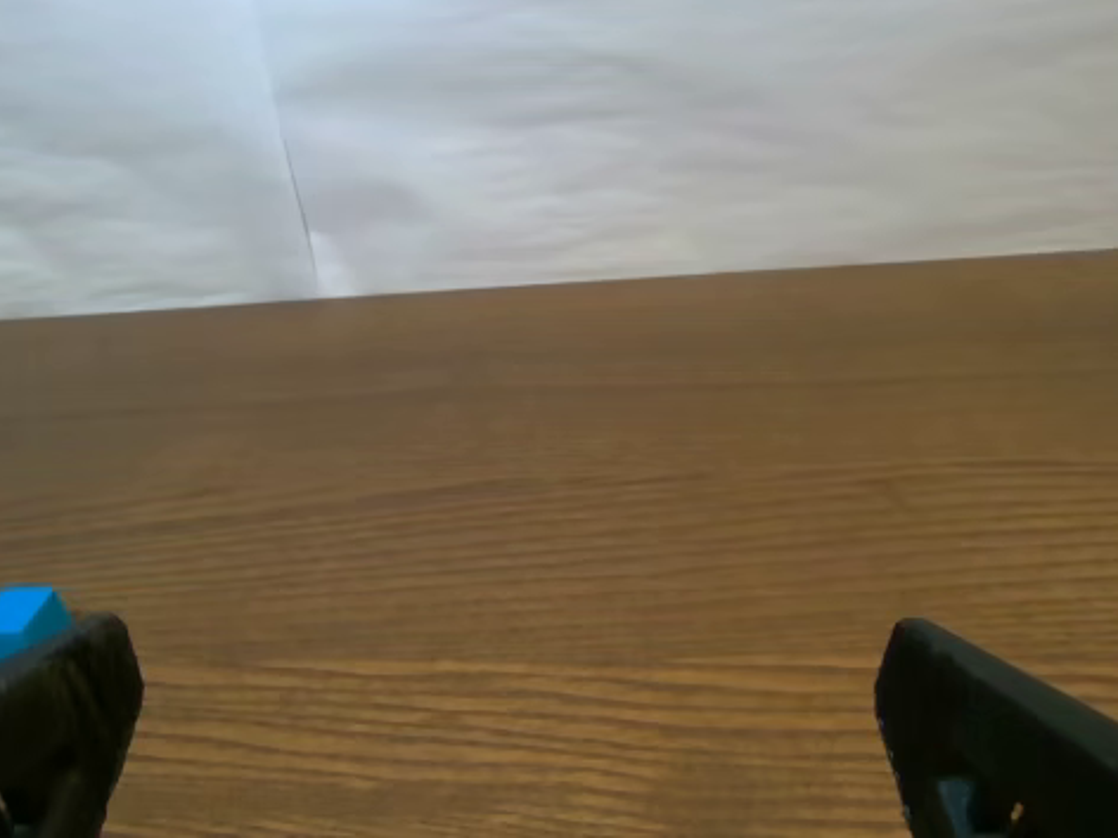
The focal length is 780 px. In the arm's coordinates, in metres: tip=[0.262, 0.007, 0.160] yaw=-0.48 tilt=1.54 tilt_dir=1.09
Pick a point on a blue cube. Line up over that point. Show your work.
Blue cube: pixel (17, 623)
Spot straight below the gripper: below the picture
Error right in the picture ≈ -0.227 m
Error up in the picture ≈ 0.168 m
Picture right, in the arm's axes = (cos(yaw), sin(yaw)) = (cos(-0.48), sin(-0.48)) = (0.887, -0.462)
Picture up, in the arm's axes = (-sin(yaw), cos(yaw)) = (0.462, 0.887)
Move = error right * picture right + error up * picture up = -0.227 * (0.887, -0.462) + 0.168 * (0.462, 0.887) = (-0.124, 0.254) m
Target = tip + move = (0.262, 0.007) + (-0.124, 0.254) = (0.138, 0.261) m
Distance to move = sqrt((-0.124)^2 + 0.254^2) = 0.283 m
Lined up before moving (within 0.02 m)? 0.283 >= 0.02, so no
